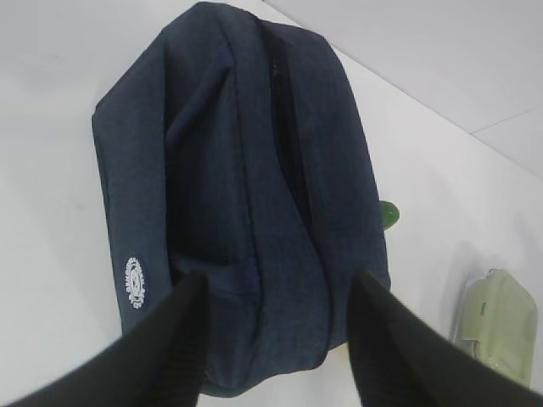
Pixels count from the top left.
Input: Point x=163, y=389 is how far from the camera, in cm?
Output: Its depth is about 7.4 cm.
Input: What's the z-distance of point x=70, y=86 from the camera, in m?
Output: The depth is 0.297 m.
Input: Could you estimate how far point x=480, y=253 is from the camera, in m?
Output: Approximately 0.530 m.
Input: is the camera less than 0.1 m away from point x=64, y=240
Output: no
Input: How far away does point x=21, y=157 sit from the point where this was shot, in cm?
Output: The depth is 26.9 cm.
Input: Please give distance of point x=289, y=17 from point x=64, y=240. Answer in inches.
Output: Approximately 12.5 in.
